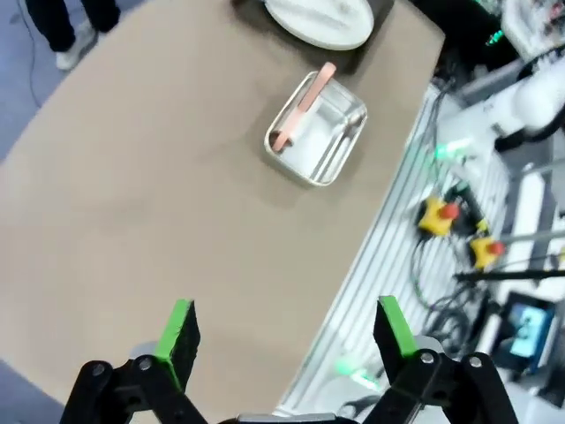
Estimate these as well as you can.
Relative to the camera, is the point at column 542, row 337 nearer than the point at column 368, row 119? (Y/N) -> N
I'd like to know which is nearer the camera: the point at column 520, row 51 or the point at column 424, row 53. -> point at column 424, row 53
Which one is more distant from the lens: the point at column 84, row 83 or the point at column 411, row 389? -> point at column 84, row 83
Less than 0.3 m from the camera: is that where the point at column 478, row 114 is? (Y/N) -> N
